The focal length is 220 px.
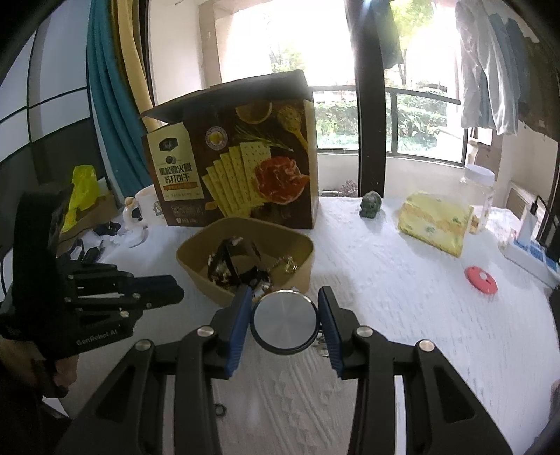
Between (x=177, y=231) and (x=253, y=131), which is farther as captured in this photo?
(x=177, y=231)

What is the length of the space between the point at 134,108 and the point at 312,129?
0.519m

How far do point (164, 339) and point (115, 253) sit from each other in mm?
295

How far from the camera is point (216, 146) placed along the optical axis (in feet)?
1.034

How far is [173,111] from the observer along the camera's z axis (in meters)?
0.314

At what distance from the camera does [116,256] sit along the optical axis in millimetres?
357

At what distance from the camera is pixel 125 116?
1.409ft

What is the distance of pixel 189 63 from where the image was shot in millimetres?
1337

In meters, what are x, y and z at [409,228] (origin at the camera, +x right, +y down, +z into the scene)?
(0.202, -0.009, 0.302)

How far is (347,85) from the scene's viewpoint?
1.596m

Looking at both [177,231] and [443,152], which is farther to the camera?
[443,152]

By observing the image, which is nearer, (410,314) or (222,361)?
(222,361)

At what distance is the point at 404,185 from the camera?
1748 millimetres

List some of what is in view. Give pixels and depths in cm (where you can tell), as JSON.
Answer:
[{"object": "small black ring", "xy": [219, 410]}, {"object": "power strip", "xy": [529, 252]}, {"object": "yellow packet", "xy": [434, 228], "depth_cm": 26.6}, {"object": "white mug", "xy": [145, 207], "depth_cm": 41.8}, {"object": "red disc", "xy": [481, 278]}, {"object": "green figurine", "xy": [371, 205], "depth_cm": 36.1}]

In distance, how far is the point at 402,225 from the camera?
312mm

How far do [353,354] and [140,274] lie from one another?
14.09 inches

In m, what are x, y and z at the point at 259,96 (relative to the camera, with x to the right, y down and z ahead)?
(-0.035, -0.203, 0.267)

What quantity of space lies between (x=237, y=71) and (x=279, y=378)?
2378mm
